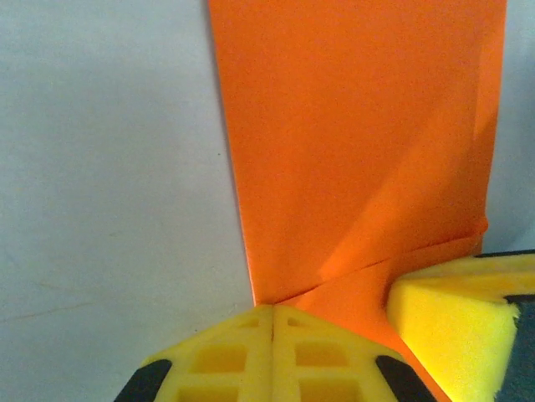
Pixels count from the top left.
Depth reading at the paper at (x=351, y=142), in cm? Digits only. 9.4
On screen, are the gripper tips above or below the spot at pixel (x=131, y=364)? Above
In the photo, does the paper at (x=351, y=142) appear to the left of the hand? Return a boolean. False
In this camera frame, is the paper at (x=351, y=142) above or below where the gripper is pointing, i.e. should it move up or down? up
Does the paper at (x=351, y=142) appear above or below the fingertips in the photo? Above
